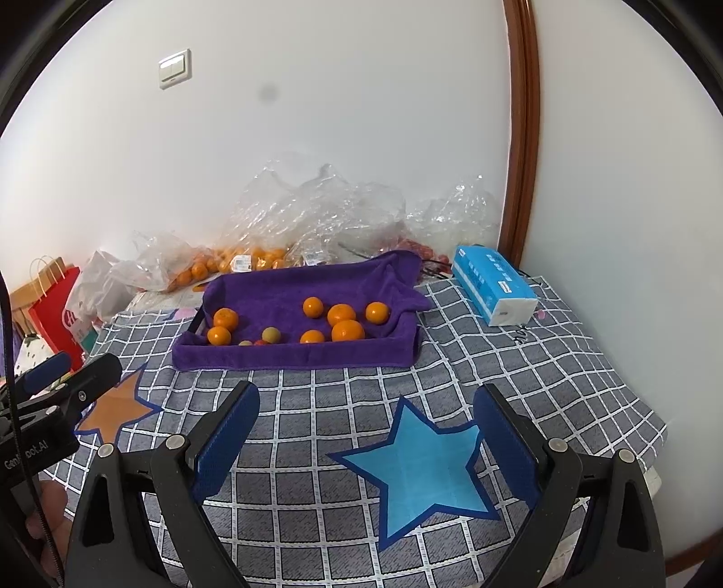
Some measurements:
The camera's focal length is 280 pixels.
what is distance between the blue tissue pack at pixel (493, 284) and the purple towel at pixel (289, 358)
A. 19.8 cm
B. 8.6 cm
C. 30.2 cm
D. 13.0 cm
C. 30.2 cm
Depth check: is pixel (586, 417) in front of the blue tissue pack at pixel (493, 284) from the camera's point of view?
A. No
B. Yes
B. Yes
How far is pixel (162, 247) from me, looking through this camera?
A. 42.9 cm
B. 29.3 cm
A. 42.9 cm
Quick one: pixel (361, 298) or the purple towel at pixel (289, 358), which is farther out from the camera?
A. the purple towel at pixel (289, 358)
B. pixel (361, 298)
B. pixel (361, 298)
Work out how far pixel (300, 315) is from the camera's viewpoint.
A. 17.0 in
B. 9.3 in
A. 17.0 in
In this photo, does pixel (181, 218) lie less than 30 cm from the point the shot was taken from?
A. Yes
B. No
B. No
